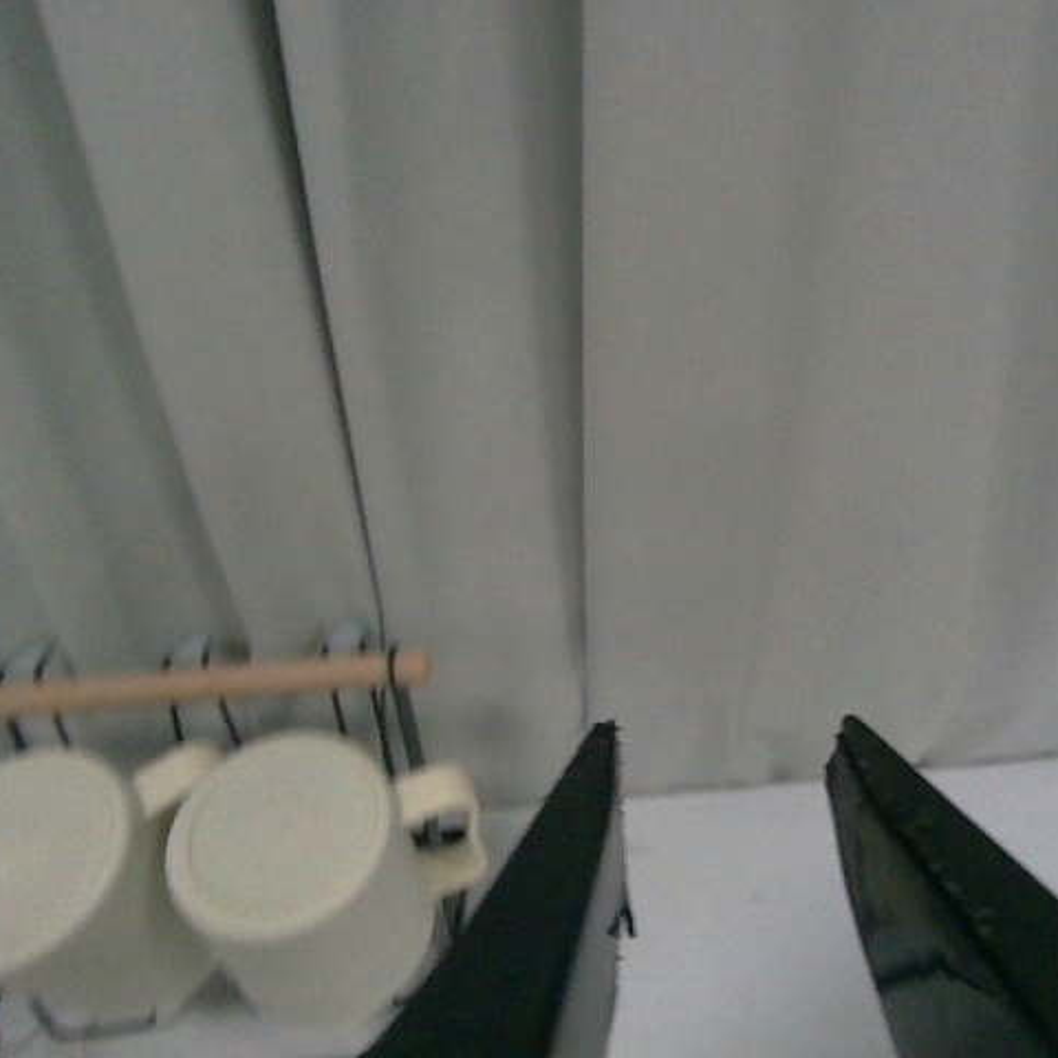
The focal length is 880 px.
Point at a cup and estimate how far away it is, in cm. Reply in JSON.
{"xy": [298, 871], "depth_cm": 27.0}
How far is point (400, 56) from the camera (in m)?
0.277
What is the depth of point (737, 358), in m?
0.343
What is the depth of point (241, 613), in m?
0.366
